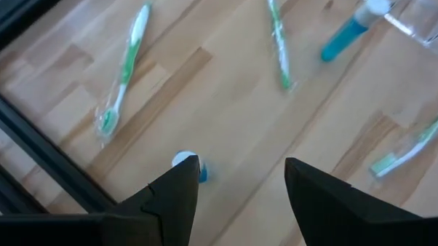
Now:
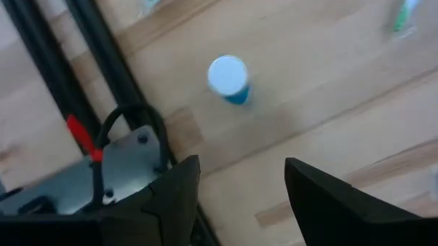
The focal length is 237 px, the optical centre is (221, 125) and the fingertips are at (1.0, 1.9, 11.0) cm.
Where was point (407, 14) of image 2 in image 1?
[287, 77]
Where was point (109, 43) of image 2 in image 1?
[81, 177]
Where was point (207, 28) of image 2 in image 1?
[159, 134]
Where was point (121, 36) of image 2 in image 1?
[90, 167]
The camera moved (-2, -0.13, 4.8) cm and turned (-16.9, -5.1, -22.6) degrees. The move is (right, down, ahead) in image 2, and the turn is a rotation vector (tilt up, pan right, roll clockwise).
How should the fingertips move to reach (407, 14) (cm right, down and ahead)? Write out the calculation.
Match in image 1: (287, 77)
Lens distortion: small
With the camera's turn undone = (287, 77) rotated by (16.9, 5.1, 22.6) degrees = (348, 35)
Disparity in x = 348 - 407 = -59 px
Pixels from centre = 348 - 221 = 127 px
Depth = (focal length * move right - pixels from centre * move ahead) / disparity = (237 * (-2) - 127 * 4.8) / (-59) = (-474 - 609.6) / (-59) = -1083.6 / (-59) = 18.4 cm
Right of the camera ≈ 14.7 cm
Down from the camera ≈ -8.7 cm
Offset = (right, down, depth) - fingertips = (14.7, -8.7, 18.4) - (1.0, 1.9, 11.0) = (13.7, -10.6, 7.4) cm
Between the fingers? no
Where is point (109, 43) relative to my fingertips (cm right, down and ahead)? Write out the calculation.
Match in image 1: (81, 177)
Lens distortion: small, but the shift is too small to rely on once the turn is undone
Depth by eye ≈ 21.2 cm
Right of the camera = (x - centre x) * depth / focal length = (109 - 221) * 21.2 / 237 = -10.0 cm
Down from the camera = (y - centre y) * depth / focal length = (43 - 125) * 21.2 / 237 = -7.3 cm
Offset = (right, down, depth) - fingertips = (-10.0, -7.3, 21.2) - (1.0, 1.9, 11.0) = (-11.0, -9.2, 10.2) cm
Between the fingers? no
